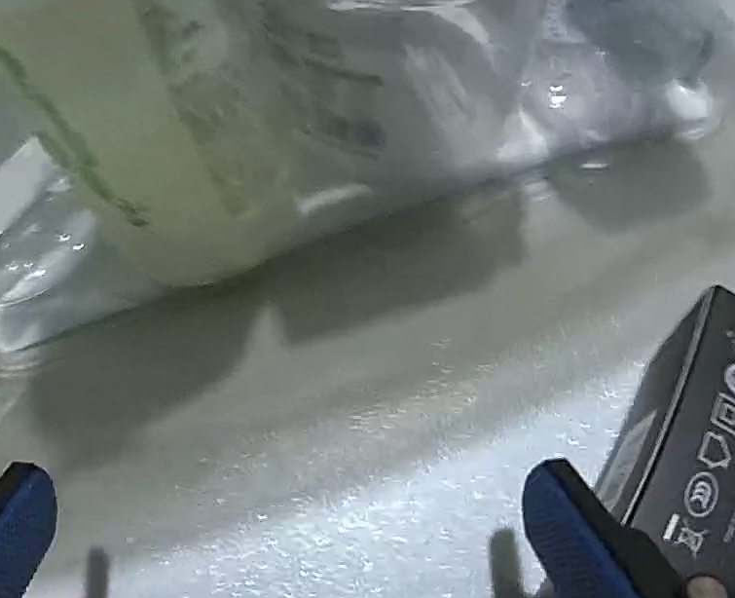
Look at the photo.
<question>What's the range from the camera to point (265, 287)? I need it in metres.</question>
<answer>0.183 m.</answer>
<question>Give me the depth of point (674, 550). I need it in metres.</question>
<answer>0.117 m.</answer>
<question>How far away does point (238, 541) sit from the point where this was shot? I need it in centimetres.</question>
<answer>14.5 cm.</answer>
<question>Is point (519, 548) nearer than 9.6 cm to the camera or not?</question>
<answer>Nope.</answer>
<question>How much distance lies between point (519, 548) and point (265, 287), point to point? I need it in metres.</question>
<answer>0.108 m.</answer>
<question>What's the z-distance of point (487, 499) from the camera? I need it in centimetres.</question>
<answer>15.6 cm.</answer>
